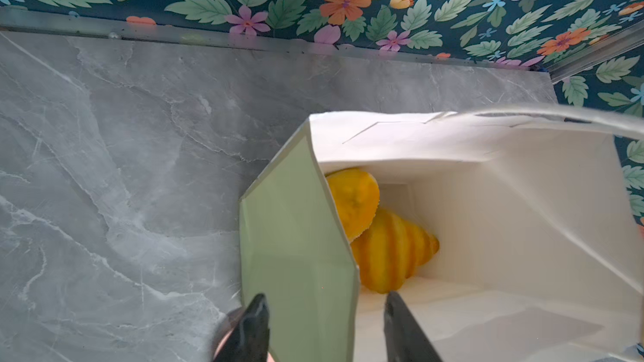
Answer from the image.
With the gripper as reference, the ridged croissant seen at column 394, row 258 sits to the right.
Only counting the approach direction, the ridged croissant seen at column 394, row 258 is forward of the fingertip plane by 6 inches.
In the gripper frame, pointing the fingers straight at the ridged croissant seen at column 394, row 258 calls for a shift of 3 inches to the right and 5 inches down.
